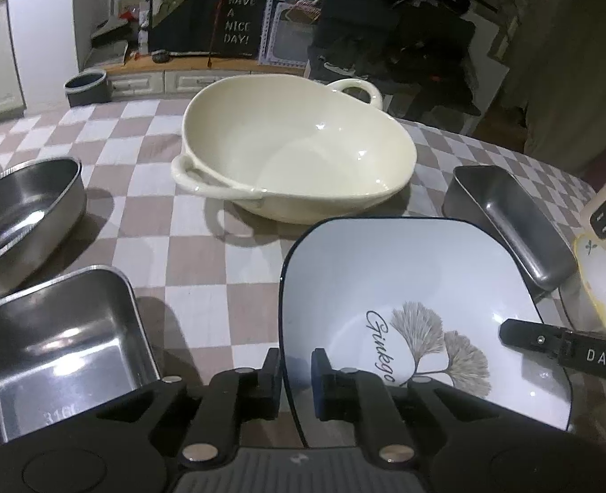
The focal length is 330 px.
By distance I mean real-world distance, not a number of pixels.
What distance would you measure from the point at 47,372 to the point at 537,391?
0.297 meters

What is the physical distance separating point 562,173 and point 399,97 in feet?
3.648

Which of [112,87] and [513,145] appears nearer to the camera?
[112,87]

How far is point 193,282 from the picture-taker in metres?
0.193

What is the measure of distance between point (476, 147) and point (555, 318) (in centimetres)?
25.7

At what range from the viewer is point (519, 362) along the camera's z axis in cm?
17.4

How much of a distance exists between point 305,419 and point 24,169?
0.249 metres

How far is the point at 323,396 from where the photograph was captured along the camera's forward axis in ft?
0.310

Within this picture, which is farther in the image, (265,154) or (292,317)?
(265,154)

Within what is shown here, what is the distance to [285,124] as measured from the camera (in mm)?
309

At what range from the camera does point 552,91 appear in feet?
5.983

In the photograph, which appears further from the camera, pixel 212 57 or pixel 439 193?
pixel 212 57

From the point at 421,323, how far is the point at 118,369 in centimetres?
17.9

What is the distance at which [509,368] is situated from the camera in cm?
17.5

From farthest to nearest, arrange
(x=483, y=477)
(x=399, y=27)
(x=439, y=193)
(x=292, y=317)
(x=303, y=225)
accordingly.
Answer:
(x=399, y=27)
(x=439, y=193)
(x=303, y=225)
(x=292, y=317)
(x=483, y=477)

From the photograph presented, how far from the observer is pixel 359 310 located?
0.185 meters

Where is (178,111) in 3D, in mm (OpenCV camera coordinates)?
(-126, -141, 305)

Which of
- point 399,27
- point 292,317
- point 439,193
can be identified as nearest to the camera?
point 292,317

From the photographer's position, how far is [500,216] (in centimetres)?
30.5

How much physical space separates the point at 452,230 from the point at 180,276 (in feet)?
0.580

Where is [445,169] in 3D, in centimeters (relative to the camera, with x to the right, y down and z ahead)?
(15.6, -8.7, 33.6)

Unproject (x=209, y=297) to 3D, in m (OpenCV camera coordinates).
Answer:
(-0.055, 0.029, 0.189)

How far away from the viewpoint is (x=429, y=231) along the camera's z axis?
20.1cm
